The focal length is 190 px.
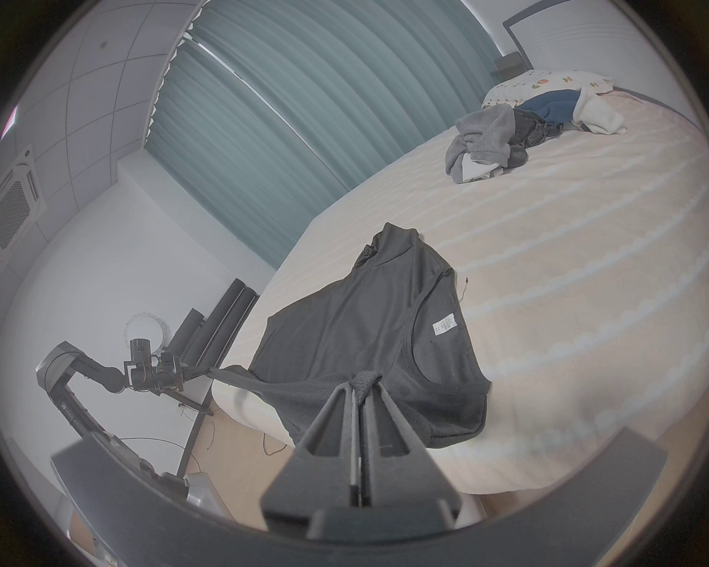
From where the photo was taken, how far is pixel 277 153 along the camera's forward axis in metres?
1.491

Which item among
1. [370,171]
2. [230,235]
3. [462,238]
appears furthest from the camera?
[230,235]

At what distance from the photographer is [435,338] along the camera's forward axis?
228 mm

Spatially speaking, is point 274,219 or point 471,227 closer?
point 471,227

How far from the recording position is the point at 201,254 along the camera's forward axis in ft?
6.344

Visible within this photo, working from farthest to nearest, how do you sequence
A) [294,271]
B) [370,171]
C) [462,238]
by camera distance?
[370,171] > [294,271] > [462,238]

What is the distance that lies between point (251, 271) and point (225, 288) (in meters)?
0.425

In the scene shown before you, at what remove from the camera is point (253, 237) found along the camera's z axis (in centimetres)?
228.3

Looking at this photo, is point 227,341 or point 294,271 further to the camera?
point 227,341

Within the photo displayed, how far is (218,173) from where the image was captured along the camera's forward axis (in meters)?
1.653

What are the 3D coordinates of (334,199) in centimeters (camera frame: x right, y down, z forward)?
(-19.7, -81.5, 177.8)

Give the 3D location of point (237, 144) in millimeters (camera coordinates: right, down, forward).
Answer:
(-1136, -1351, 1433)

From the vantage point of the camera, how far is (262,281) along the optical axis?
2504mm

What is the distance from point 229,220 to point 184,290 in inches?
39.97

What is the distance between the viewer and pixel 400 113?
1120 mm

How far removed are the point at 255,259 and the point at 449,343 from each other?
9.005ft

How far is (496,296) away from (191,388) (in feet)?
9.061

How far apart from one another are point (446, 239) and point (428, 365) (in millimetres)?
234

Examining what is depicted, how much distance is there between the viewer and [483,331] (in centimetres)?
19.2

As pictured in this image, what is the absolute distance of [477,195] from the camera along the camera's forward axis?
0.343 meters

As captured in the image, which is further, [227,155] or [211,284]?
[211,284]

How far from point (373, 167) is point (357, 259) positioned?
1.366 meters

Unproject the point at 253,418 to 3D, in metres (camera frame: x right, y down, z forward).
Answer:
(-0.260, 0.349, 0.395)
